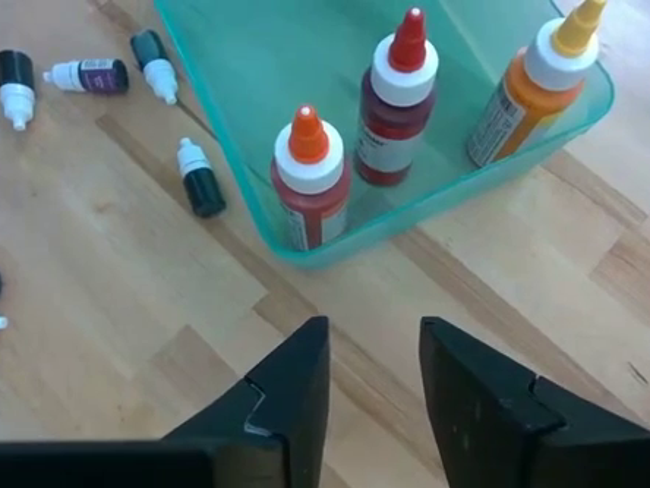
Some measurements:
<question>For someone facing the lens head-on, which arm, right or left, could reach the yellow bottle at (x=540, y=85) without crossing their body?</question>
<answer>left</answer>
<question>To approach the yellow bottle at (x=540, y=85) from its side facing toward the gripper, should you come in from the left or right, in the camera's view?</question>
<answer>left</answer>
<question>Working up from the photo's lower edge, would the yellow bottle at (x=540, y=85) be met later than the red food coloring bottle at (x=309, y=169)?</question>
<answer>yes</answer>
